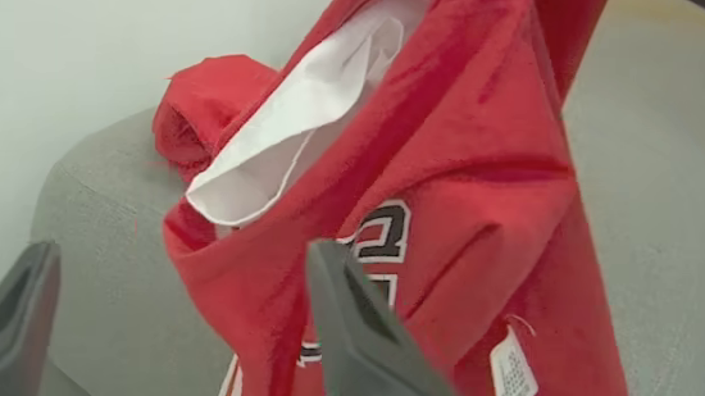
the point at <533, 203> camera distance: 21.7 centimetres
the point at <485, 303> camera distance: 21.8 centimetres
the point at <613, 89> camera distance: 83.2 centimetres
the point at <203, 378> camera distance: 45.5 centimetres
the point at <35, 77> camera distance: 62.4 centimetres
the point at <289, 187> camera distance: 22.9 centimetres
